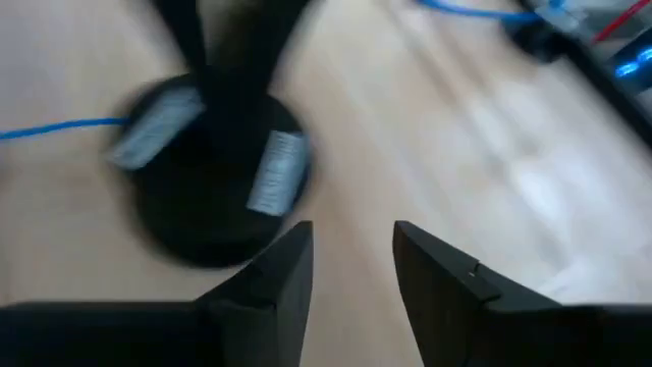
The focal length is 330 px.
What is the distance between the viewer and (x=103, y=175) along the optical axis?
0.411 ft

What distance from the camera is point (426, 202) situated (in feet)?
0.56

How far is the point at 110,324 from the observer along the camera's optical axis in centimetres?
3.2

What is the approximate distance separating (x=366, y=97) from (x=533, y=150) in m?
0.13

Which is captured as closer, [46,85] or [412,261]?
[412,261]

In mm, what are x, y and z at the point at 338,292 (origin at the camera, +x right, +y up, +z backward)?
(5, -46, -133)

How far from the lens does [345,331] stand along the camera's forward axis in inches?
4.96

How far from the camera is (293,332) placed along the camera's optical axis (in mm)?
70

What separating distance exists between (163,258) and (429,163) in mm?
143

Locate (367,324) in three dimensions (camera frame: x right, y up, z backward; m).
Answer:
(0.016, -0.058, -0.130)

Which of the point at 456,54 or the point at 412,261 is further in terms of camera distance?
the point at 456,54

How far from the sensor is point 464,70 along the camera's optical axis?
0.820 feet

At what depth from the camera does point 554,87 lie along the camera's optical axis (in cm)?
28.8

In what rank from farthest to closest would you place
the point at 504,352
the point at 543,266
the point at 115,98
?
the point at 543,266 → the point at 115,98 → the point at 504,352

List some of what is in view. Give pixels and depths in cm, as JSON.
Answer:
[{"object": "puck", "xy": [214, 194], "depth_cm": 11.6}]

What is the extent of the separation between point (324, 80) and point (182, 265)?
128 mm

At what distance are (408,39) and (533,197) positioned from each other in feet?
0.47

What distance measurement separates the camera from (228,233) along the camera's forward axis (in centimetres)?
11.5
